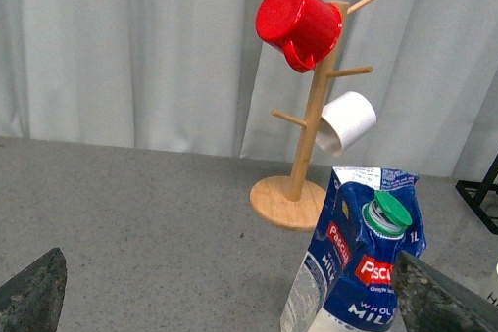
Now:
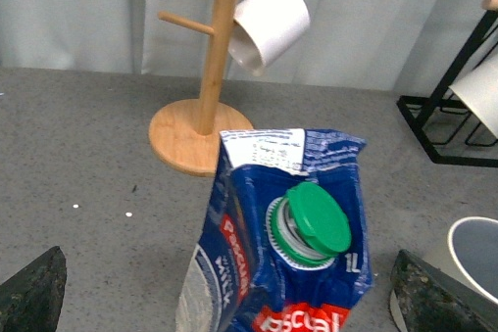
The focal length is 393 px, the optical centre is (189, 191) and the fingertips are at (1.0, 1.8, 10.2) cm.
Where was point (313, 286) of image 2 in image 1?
[391, 250]
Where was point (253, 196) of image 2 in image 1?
[354, 196]
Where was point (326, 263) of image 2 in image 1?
[399, 235]
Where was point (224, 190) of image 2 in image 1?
[333, 202]
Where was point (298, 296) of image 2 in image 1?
[382, 257]
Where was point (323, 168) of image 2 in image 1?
[394, 189]
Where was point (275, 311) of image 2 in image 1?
[370, 258]
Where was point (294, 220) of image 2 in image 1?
[379, 207]
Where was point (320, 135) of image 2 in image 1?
[390, 172]
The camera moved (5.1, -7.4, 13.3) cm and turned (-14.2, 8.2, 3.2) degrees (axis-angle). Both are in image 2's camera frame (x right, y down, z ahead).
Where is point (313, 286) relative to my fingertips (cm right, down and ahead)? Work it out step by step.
Match in image 1: (391, 250)
Lens distortion: small
With the camera's turn undone = (391, 250) rotated by (14.2, -8.2, -3.2) degrees = (324, 142)
Parallax in y = 142 - 286 = -144 px
Pixels from centre = 142 - 191 = -49 px
Depth = (focal length × move down - pixels from centre × move ahead) / parallax = (393 × (-7.4) - (-49) × 13.3) / (-144) = (-2908.2 - (-651.7)) / (-144) = -2256.5 / (-144) = 15.7 cm
Right of the camera = (x - centre x) × depth / focal length = (313 - 189) × 15.7 / 393 = 5.0 cm
Down from the camera = (y - centre y) × depth / focal length = (286 - 191) × 15.7 / 393 = 3.8 cm
Offset = (right, down, depth) - fingertips = (5.0, 3.8, 15.7) - (1.0, 1.8, 10.2) = (4.0, 2.0, 5.5) cm
Between the fingers? no
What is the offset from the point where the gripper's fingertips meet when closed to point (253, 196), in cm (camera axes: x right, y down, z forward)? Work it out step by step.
Match in image 1: (354, 196)
Lens distortion: small
With the camera's turn undone = (354, 196) rotated by (14.2, -8.2, -3.2) degrees = (292, 91)
Parallax in y = 91 - 196 = -105 px
Pixels from centre = 91 - 191 = -100 px
Depth = (focal length × move down - pixels from centre × move ahead) / parallax = (393 × (-7.4) - (-100) × 13.3) / (-105) = (-2908.2 - (-1330)) / (-105) = -1578.2 / (-105) = 15.0 cm
Right of the camera = (x - centre x) × depth / focal length = (253 - 189) × 15.0 / 393 = 2.4 cm
Down from the camera = (y - centre y) × depth / focal length = (196 - 191) × 15.0 / 393 = 0.2 cm
Offset = (right, down, depth) - fingertips = (2.4, 0.2, 15.0) - (1.0, 1.8, 10.2) = (1.4, -1.6, 4.8) cm
Between the fingers? no
